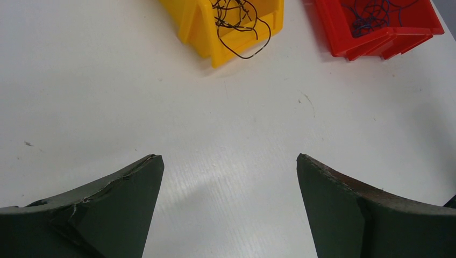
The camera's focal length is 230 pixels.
### Does the glossy yellow plastic bin at <192, 13> lie left or right of the jaws?
[A] right
[B] left
B

### How far is the red two-compartment bin at <368, 44> from the end effector fingertips?
[A] 17.9 centimeters
[B] 30.6 centimeters
[C] 10.4 centimeters
[D] 6.1 centimeters
B

### How far off is the glossy yellow plastic bin at <192, 13> from whoever took this picture?
[A] 22.7 centimeters
[B] 46.5 centimeters
[C] 5.4 centimeters
[D] 11.1 centimeters
A

